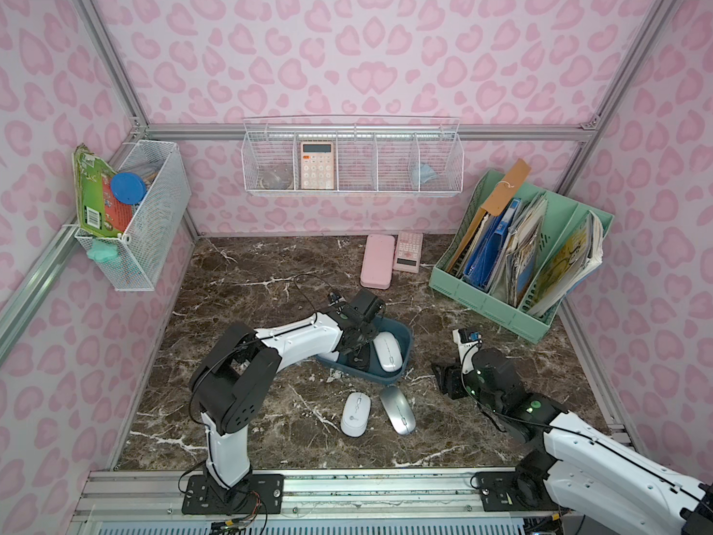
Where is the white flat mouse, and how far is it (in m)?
(355, 418), 0.824 m
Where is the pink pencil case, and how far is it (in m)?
(378, 259), 1.141 m
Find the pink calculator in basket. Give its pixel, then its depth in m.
(317, 159), 0.960 m
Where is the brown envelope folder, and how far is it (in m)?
(518, 173), 0.920 m
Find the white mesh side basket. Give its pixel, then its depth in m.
(160, 165), 0.844 m
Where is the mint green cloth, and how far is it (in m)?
(105, 251), 0.643 m
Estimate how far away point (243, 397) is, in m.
0.48
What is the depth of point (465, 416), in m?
0.85
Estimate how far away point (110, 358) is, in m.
0.85
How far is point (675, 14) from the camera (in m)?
0.75
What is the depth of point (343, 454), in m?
0.80
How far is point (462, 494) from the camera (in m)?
0.76
